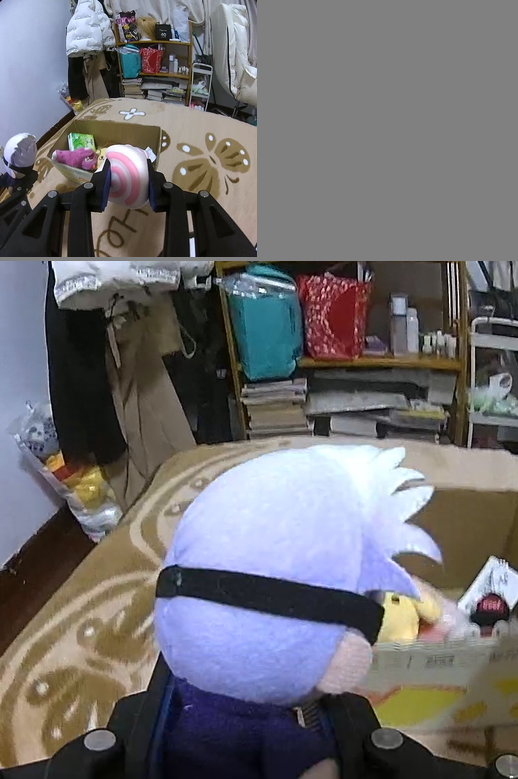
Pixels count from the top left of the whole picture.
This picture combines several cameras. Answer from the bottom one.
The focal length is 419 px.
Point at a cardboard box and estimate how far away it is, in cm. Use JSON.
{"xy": [478, 686], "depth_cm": 21.0}
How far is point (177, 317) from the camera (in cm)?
108.5
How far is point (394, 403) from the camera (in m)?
1.14
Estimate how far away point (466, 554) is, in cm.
31.8
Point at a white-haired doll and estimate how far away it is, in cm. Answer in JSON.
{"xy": [274, 599], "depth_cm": 7.6}
